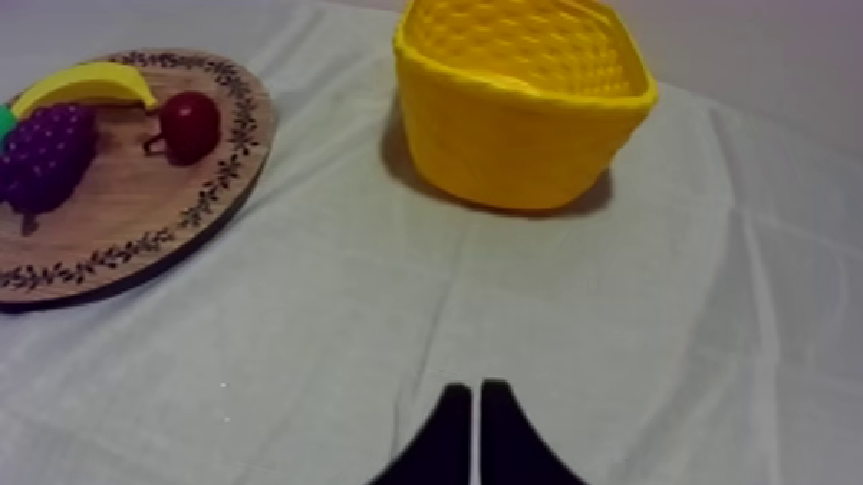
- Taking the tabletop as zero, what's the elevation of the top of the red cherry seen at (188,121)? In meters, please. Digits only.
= 0.043
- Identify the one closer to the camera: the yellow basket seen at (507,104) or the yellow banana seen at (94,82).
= yellow basket
